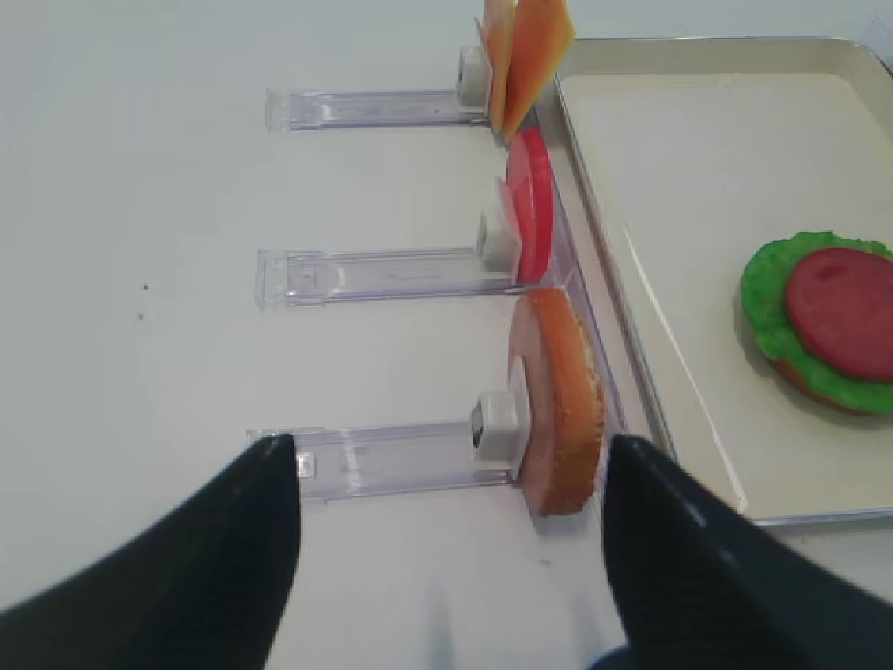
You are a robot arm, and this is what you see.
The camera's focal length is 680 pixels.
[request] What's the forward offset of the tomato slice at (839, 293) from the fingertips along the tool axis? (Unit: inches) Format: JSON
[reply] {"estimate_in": 9.5}
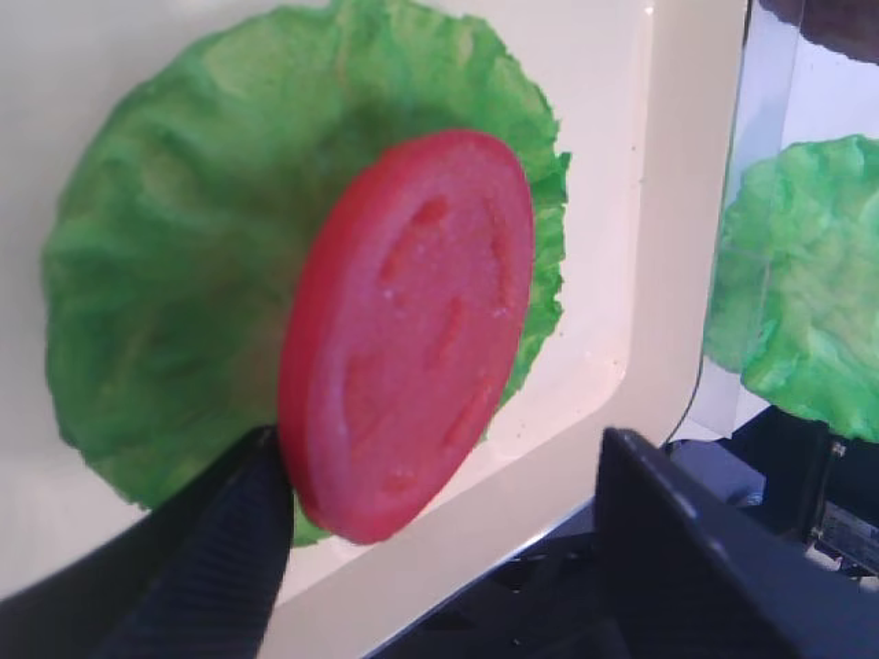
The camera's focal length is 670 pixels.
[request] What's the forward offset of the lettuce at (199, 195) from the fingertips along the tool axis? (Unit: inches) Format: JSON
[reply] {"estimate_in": 0.5}
